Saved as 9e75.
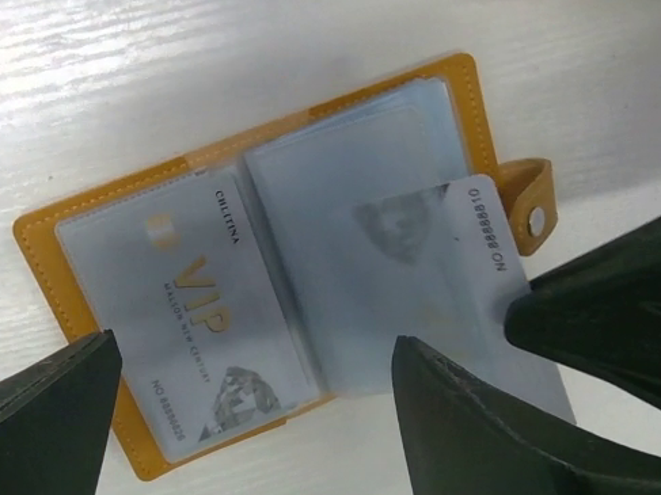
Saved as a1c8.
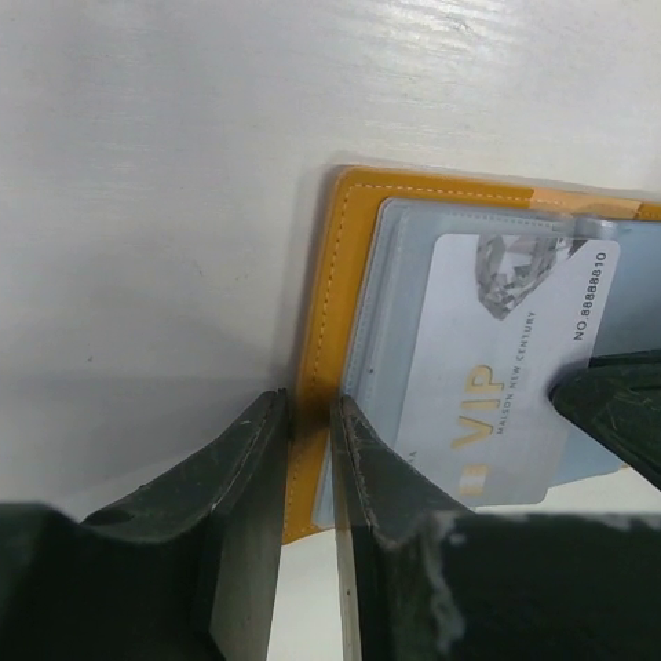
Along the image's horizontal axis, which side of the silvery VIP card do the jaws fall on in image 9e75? Right.
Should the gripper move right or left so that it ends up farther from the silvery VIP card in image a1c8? Left.
